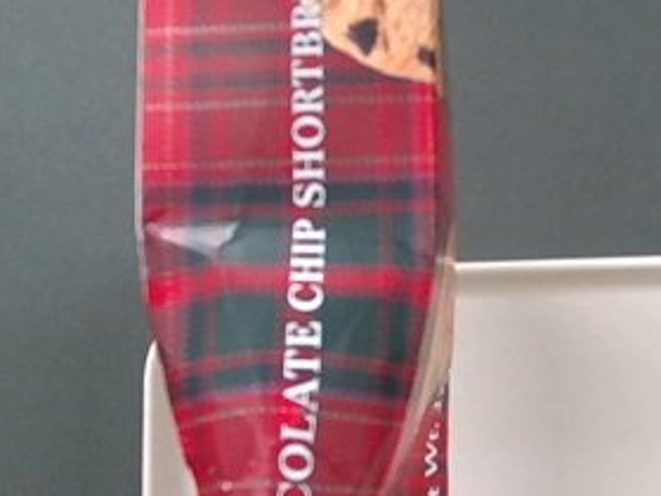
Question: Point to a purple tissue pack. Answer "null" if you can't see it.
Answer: null

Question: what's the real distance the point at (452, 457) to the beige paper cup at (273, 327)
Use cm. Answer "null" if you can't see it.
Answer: null

